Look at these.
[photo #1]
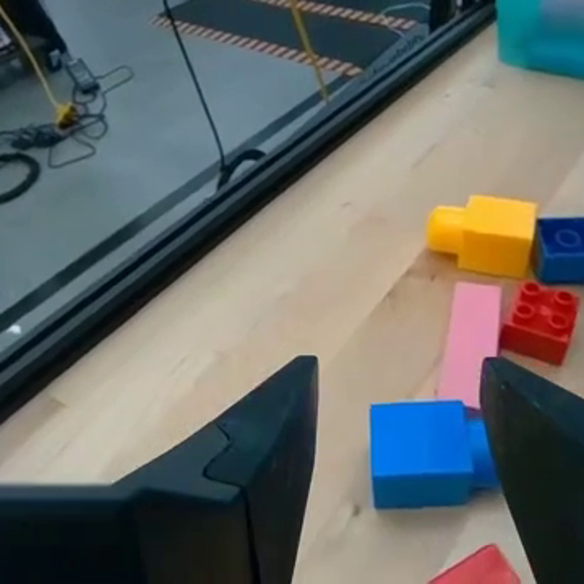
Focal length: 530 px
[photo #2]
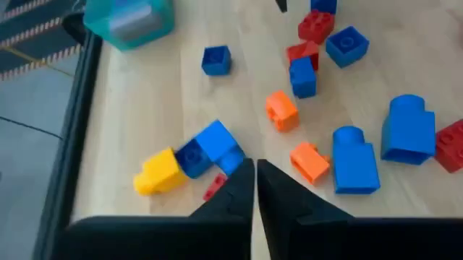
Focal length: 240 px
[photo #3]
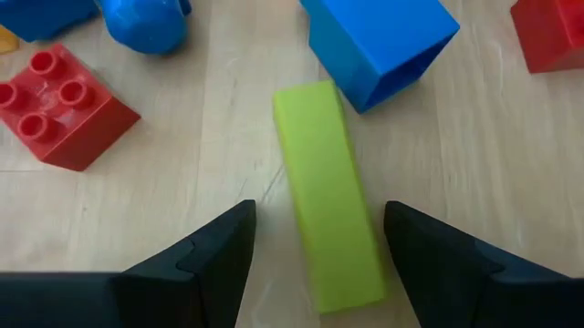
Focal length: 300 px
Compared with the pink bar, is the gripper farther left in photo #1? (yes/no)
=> Yes
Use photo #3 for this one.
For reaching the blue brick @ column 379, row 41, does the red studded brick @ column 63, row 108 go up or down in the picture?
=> Up
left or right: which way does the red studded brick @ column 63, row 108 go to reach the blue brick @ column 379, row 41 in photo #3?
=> Right
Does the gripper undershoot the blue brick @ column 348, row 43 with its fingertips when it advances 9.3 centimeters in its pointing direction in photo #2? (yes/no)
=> Yes
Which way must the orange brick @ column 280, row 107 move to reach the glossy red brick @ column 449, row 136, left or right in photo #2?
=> Right
